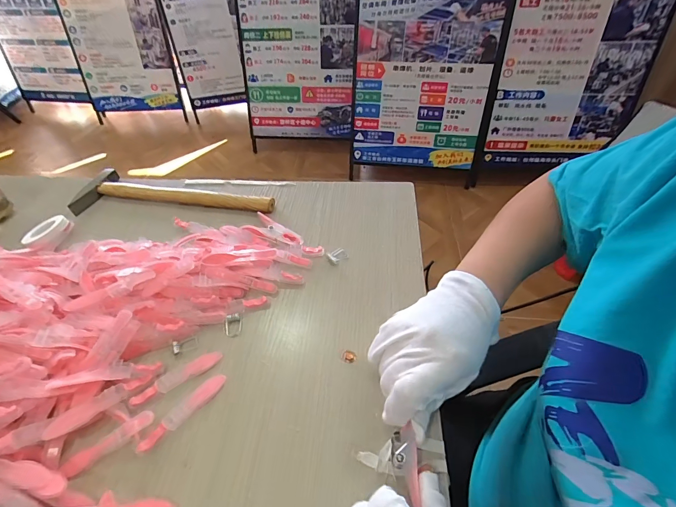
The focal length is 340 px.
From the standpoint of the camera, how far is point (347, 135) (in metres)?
1.647

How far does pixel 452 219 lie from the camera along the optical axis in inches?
56.03

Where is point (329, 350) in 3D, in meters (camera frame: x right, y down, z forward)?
(-0.008, 0.089, 0.310)

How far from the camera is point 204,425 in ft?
0.887

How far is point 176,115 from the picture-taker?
78.17 inches

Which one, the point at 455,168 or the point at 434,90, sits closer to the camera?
the point at 434,90

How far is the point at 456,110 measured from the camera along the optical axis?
55.57 inches

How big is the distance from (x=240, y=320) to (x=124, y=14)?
2128mm

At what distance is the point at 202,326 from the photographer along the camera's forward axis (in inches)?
12.68

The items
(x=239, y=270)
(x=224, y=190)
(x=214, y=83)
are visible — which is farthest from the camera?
(x=214, y=83)

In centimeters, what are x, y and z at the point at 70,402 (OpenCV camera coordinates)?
(-21.3, 11.9, 27.0)

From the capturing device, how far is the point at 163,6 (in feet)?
5.563

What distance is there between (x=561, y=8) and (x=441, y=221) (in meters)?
0.898

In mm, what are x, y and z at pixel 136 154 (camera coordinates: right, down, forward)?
(-1086, -534, 1833)

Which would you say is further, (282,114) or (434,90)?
(282,114)

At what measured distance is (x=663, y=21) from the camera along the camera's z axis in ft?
4.240

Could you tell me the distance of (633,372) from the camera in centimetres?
20.1

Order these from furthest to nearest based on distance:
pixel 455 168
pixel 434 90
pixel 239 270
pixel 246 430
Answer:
1. pixel 455 168
2. pixel 434 90
3. pixel 239 270
4. pixel 246 430

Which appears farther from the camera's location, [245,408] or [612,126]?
[612,126]

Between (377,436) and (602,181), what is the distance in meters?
0.278

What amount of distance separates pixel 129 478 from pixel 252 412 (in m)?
0.095

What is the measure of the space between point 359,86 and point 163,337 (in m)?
1.329

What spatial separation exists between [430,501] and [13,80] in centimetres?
290.0
